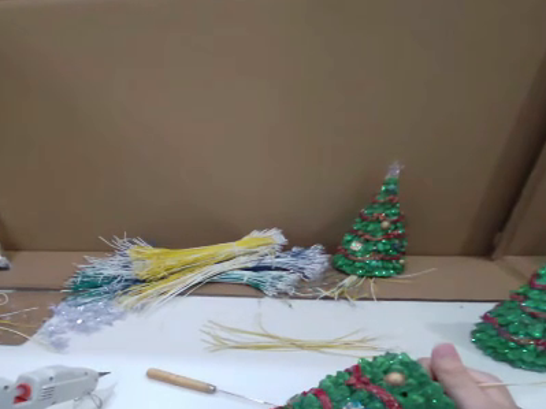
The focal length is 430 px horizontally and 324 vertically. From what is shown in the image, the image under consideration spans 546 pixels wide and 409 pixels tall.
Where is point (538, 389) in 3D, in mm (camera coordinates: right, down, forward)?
(237, 218, 382)

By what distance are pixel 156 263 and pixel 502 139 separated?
49.8cm

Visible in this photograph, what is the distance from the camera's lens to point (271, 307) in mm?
524

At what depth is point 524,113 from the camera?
65.9 cm

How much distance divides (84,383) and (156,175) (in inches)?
17.51

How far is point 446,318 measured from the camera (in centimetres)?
52.2

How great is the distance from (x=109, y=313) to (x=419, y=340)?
0.362 metres

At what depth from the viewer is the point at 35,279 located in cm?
57.7

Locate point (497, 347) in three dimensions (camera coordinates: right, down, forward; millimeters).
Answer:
(223, 189, 436)

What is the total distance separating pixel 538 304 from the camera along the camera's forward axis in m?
0.421

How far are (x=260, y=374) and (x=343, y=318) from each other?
0.164 metres

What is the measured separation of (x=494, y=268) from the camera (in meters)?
0.694

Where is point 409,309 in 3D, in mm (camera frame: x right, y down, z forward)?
(167, 171, 538)

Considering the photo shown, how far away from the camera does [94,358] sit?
0.383 meters

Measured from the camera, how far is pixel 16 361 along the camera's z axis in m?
0.372

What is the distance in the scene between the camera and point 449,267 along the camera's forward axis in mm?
677

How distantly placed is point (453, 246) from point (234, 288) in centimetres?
37.4
